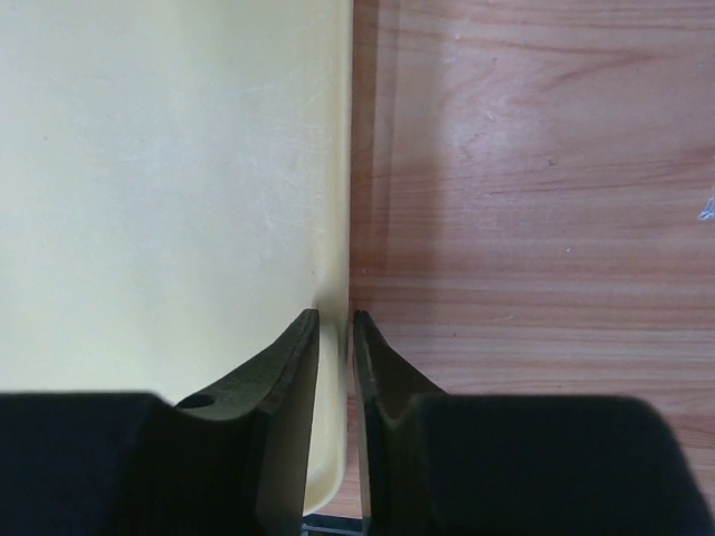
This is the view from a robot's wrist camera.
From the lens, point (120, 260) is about 15.3 centimetres away.
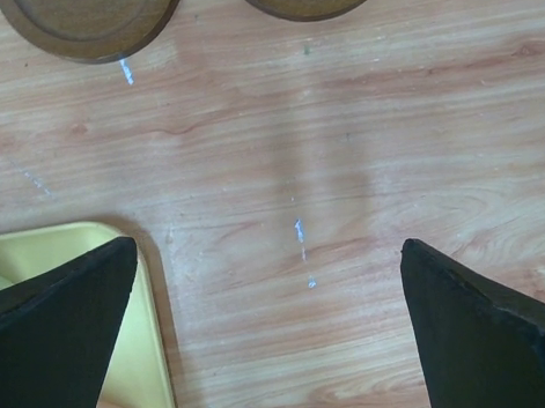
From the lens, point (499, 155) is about 25.1 centimetres away.
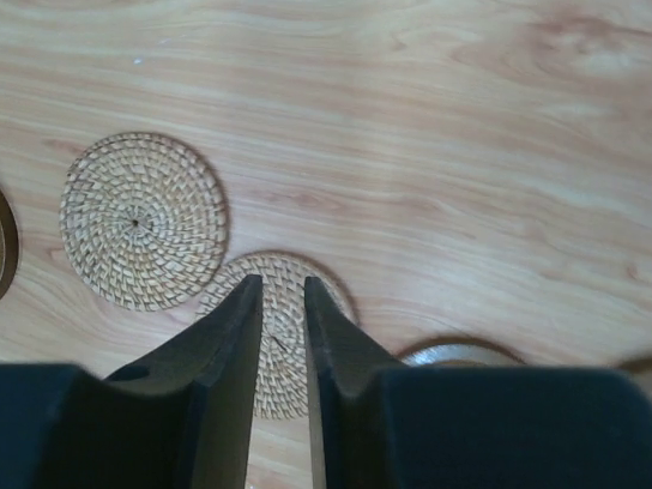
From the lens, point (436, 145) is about 25.0 centimetres away.
